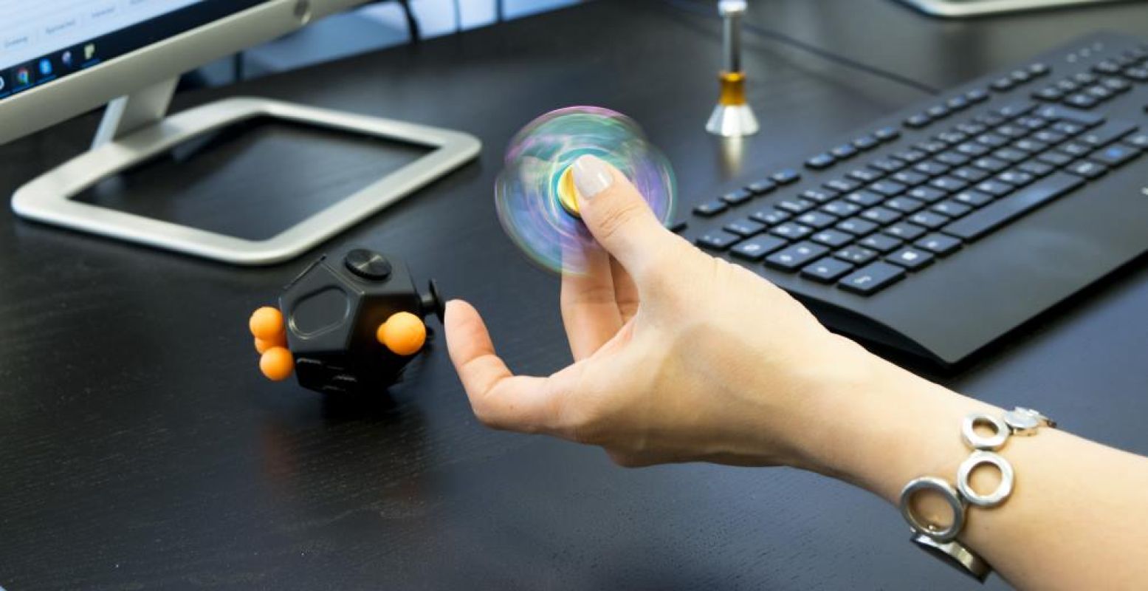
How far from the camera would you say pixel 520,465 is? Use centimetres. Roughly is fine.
86
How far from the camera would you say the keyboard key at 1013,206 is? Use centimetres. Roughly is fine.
100
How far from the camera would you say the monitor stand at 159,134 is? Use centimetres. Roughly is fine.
117
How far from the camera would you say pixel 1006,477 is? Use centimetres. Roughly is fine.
74
